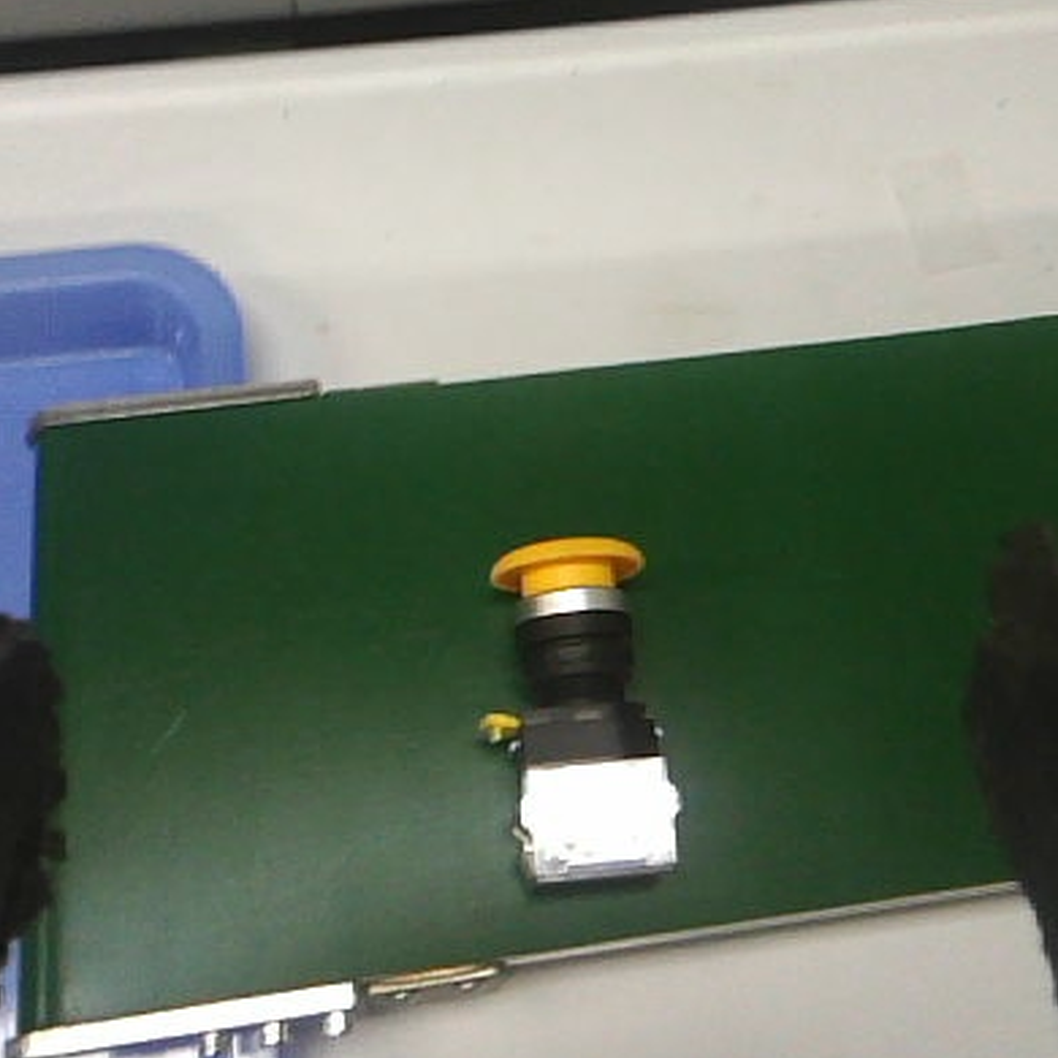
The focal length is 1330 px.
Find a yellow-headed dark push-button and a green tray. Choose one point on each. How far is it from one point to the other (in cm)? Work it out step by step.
Yellow-headed dark push-button: pixel (598, 817), depth ~ 31.2 cm
Green tray: pixel (272, 619), depth ~ 34.1 cm
Offset in the image plane ~ 9.1 cm
Depth offset = 34.1 - 31.2 = 2.9 cm
Distance = sqrt(offset in the image plane**2 + depth offset**2) = sqrt(9.1**2 + 2.9**2) = 9.6 cm
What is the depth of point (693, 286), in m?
0.462
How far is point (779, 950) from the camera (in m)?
0.377
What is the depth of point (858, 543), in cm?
35.6
